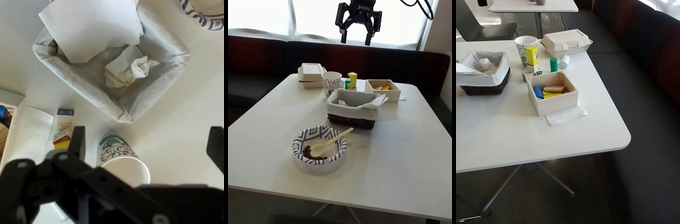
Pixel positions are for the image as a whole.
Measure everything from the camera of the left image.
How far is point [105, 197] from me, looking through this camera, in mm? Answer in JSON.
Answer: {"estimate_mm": 82}
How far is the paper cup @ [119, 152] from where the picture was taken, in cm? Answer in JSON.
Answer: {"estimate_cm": 35.0}
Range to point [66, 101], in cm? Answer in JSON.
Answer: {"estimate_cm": 41.1}
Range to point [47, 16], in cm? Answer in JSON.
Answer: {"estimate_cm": 26.9}
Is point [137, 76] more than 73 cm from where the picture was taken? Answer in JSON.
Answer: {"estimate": false}
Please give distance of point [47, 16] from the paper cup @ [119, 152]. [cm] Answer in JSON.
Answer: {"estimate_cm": 21.3}
